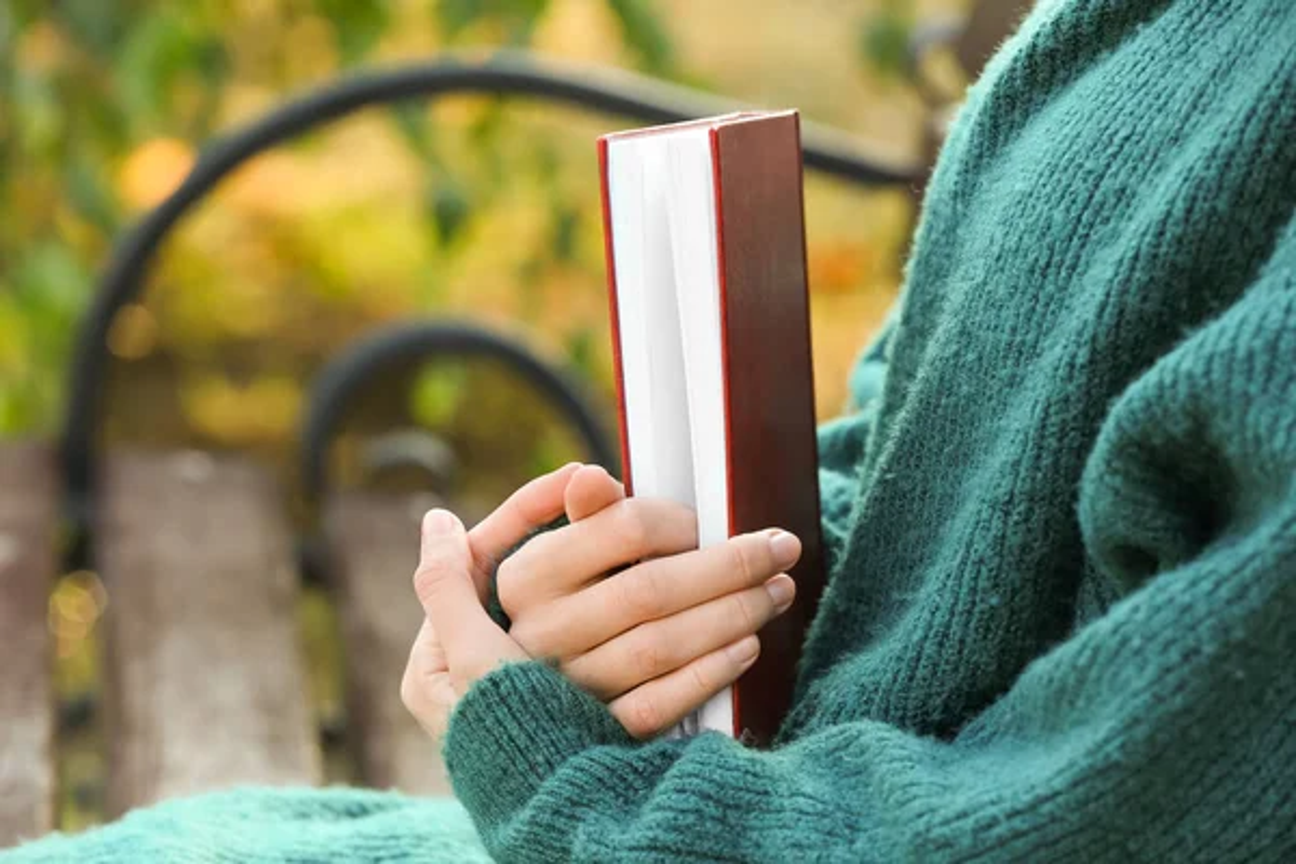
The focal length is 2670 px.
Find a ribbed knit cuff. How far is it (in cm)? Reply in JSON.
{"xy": [519, 737], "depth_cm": 86.9}
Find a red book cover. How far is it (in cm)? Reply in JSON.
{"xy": [754, 372], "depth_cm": 87.8}
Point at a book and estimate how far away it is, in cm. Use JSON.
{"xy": [720, 357], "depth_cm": 86.3}
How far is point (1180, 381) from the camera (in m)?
0.776
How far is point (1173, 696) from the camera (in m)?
0.770
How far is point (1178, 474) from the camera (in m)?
0.800
